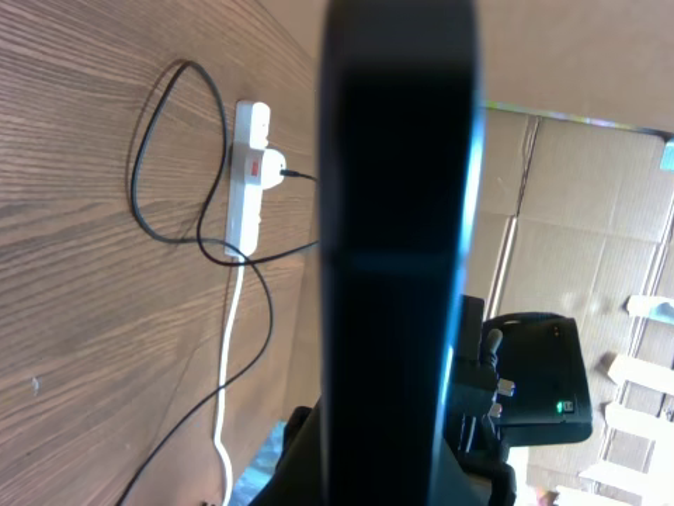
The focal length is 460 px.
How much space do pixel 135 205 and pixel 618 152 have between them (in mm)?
917

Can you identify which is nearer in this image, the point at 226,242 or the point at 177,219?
the point at 177,219

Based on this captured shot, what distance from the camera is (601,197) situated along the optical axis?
0.924 metres

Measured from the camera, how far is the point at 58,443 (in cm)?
38.6

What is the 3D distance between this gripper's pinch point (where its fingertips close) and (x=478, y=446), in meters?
0.143

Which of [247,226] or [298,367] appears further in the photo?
[298,367]

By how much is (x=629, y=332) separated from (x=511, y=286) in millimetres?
267

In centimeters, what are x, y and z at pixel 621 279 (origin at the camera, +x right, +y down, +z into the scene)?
(60.4, 5.5, 93.6)

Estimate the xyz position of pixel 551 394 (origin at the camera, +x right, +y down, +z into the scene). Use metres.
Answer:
(0.111, 0.073, 0.230)

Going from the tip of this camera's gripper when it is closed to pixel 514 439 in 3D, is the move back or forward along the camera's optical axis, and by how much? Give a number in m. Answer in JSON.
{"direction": "forward", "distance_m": 0.140}

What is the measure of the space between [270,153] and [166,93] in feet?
0.552

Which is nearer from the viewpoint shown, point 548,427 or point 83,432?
point 548,427

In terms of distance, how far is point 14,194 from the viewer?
0.304 meters

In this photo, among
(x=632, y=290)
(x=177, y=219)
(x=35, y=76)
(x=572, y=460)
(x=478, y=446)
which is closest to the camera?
(x=478, y=446)

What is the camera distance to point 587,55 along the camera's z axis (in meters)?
0.550

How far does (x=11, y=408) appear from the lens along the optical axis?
33.4cm

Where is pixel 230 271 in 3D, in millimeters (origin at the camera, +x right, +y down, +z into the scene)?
(-152, 27, 666)

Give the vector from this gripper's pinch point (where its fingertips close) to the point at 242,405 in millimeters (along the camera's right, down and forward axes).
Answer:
(-172, 239, 728)

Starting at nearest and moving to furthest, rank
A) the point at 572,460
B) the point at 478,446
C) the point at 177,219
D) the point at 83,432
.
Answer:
the point at 478,446 → the point at 83,432 → the point at 177,219 → the point at 572,460

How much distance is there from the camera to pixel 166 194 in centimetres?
47.2

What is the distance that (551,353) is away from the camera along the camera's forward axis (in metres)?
0.233

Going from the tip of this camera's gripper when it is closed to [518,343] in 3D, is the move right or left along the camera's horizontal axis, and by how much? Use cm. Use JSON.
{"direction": "right", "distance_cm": 9.4}

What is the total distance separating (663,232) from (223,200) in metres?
0.878

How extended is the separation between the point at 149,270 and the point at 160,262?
1.9 centimetres

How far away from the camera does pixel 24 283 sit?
0.324m

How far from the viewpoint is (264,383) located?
93.3 centimetres

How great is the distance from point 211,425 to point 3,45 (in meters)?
0.571
